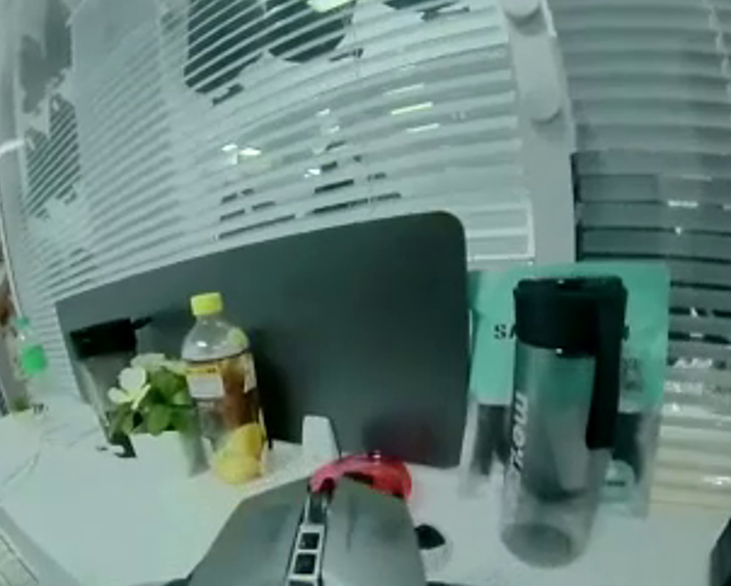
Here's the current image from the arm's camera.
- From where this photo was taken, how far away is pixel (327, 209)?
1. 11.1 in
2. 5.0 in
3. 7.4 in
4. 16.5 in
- 4
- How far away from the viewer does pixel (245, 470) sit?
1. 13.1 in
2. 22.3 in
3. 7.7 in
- 1
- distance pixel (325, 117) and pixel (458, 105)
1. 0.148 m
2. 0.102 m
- 1
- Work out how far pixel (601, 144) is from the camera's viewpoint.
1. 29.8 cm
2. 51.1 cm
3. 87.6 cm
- 1
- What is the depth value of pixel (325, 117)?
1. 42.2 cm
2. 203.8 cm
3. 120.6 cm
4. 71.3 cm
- 1
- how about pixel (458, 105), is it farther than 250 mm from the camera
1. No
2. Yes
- 2
